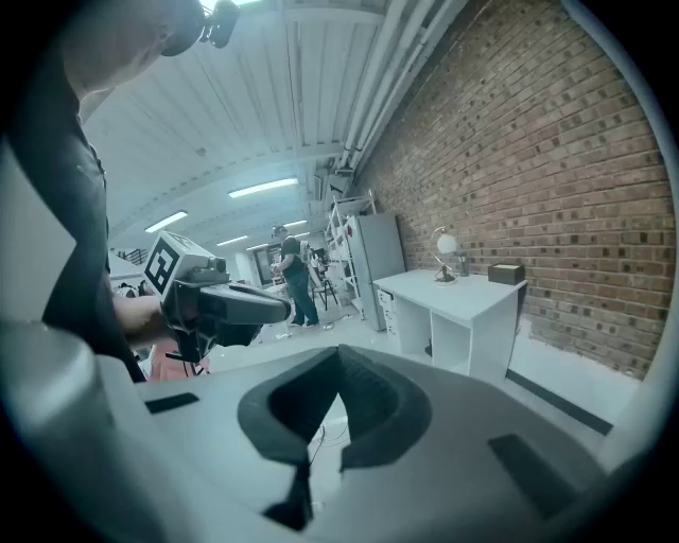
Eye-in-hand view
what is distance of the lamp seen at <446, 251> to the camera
95.4 centimetres
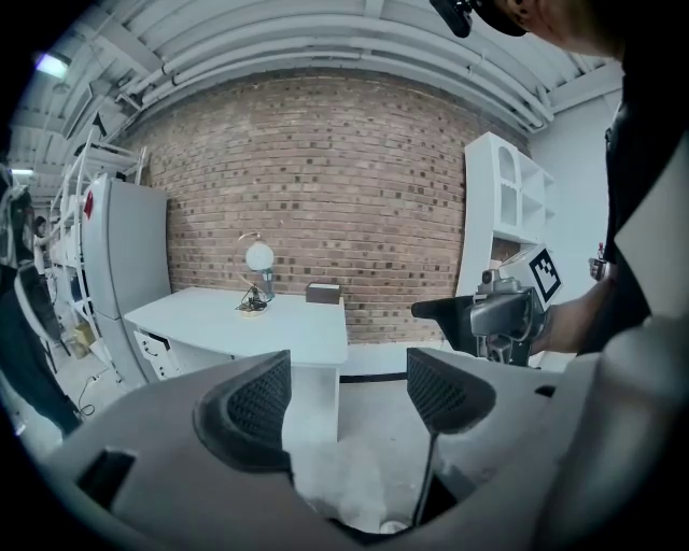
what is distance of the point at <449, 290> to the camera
113.9 centimetres
